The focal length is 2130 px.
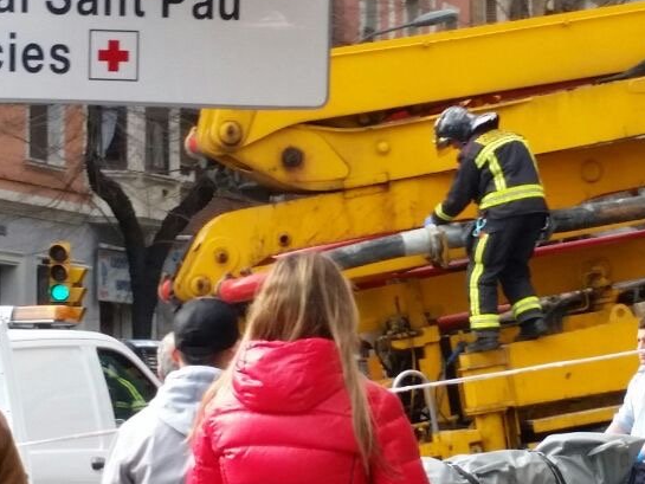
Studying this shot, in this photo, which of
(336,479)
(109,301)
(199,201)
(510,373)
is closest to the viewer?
(336,479)

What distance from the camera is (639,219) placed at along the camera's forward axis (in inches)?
503

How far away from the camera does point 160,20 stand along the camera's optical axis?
5.40 metres

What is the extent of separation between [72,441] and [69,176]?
24.2 meters

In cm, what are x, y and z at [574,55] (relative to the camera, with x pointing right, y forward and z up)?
(157, 1315, 116)

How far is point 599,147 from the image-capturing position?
43.0ft

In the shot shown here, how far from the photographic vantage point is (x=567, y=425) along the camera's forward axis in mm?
12613

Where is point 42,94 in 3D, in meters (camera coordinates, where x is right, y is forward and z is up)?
(-0.70, 5.34, 0.37)

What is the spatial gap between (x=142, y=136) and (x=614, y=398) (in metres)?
24.5

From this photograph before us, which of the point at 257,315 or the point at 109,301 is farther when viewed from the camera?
the point at 109,301

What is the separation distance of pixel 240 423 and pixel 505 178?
7.36 meters

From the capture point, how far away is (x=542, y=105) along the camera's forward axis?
12.9 meters

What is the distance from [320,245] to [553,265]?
5.04 feet

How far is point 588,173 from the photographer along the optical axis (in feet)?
43.2

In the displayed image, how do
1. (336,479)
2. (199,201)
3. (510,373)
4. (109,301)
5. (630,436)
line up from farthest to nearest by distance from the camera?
(109,301) → (199,201) → (510,373) → (630,436) → (336,479)

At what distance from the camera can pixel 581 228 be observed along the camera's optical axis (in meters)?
12.7

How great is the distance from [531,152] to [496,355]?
1249 millimetres

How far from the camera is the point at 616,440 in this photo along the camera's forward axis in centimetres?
808

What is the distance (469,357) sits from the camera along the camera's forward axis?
12.5 m

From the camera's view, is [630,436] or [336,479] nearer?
[336,479]

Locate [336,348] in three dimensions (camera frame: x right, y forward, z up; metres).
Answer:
(0.03, 4.69, -0.23)

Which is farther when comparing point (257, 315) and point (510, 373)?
point (510, 373)

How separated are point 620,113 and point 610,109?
0.07 metres
